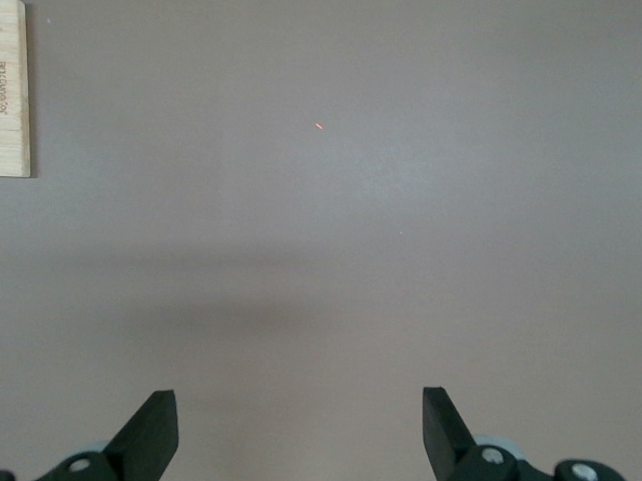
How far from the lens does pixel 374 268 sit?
0.611 m

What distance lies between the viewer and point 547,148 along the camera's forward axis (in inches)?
23.53

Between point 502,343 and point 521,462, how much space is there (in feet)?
1.865

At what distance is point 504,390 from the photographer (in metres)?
0.624

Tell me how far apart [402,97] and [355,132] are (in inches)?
3.28

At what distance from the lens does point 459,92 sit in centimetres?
59.2

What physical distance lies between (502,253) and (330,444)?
1.267ft

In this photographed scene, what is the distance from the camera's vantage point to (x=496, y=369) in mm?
622

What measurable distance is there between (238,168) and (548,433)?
61.7cm

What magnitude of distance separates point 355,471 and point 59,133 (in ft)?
2.170

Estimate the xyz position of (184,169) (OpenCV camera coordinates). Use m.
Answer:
(-0.195, -0.102, 0.601)

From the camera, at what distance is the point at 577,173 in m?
0.600

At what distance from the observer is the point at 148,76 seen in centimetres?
59.1

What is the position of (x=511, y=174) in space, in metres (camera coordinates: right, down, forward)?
(0.277, -0.096, 0.601)

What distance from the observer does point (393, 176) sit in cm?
60.2

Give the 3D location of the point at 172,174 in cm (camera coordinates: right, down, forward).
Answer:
(-21.3, -9.4, 60.2)

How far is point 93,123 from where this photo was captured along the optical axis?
0.596 meters

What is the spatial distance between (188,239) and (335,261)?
0.706 feet
